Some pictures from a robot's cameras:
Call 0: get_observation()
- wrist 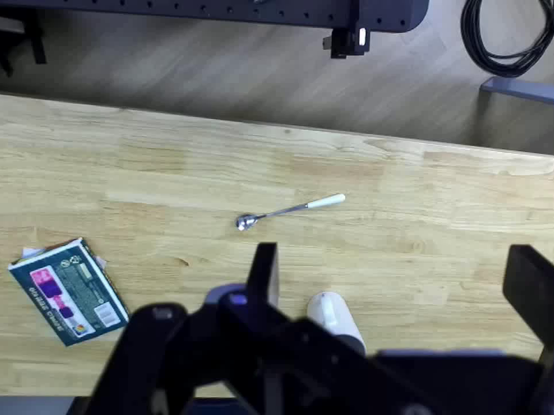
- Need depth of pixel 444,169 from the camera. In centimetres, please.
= 65.9
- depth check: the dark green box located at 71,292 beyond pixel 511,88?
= No
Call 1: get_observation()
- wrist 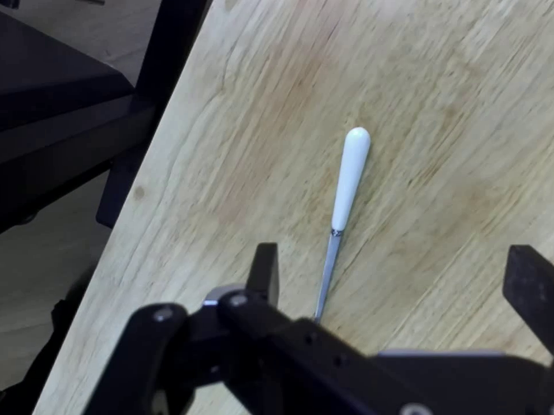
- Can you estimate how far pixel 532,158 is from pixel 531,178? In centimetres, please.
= 1.2
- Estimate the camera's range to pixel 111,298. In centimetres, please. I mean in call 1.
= 29.6
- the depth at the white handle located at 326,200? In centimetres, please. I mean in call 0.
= 66.6
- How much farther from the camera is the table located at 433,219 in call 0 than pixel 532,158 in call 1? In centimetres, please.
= 46.6
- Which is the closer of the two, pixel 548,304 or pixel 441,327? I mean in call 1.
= pixel 548,304
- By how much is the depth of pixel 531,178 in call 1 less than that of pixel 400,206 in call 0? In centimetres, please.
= 45.2
